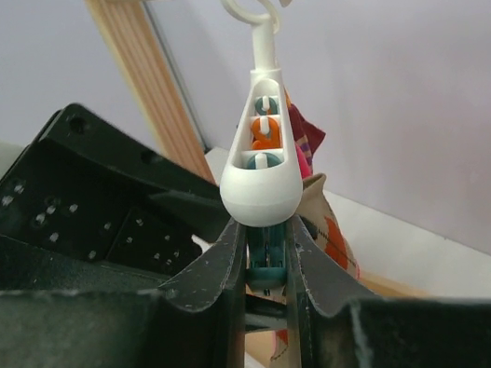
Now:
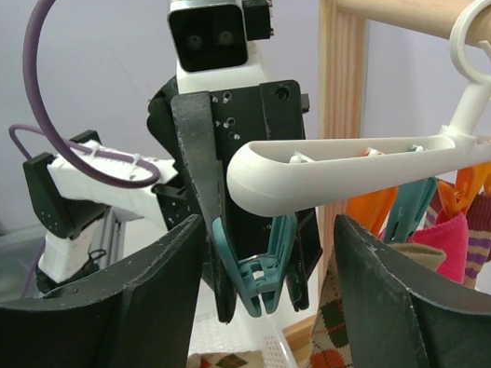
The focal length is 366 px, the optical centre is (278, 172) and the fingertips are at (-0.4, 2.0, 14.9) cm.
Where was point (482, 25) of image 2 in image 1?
out of view
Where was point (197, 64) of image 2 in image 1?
out of view
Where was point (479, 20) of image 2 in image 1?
out of view
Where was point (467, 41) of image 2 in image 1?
out of view
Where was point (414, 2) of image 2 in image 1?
out of view
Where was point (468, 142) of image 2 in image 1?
[276, 74]
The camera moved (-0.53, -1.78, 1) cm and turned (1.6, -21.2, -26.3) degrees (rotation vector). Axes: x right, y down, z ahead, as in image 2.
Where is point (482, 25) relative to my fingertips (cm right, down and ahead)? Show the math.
Match in image 1: out of view, so can't triangulate
Depth by eye ≈ 23.1 cm
Right of the camera ≈ 13.0 cm
Down from the camera ≈ -9.4 cm
From the fingertips = (right, down, depth) - fingertips = (13.0, -9.4, 23.1) - (-0.4, 2.0, 14.9) = (13.4, -11.4, 8.2) cm
Between the fingers? no
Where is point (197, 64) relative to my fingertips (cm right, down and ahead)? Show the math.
Match in image 1: out of view, so can't triangulate
Depth by eye ≈ 22.4 cm
Right of the camera = (x - centre x) × depth / focal length = (197 - 278) × 22.4 / 366 = -5.0 cm
Down from the camera = (y - centre y) × depth / focal length = (64 - 172) × 22.4 / 366 = -6.6 cm
From the fingertips = (right, down, depth) - fingertips = (-5.0, -6.6, 22.4) - (-0.4, 2.0, 14.9) = (-4.6, -8.6, 7.5) cm
Between the fingers? no
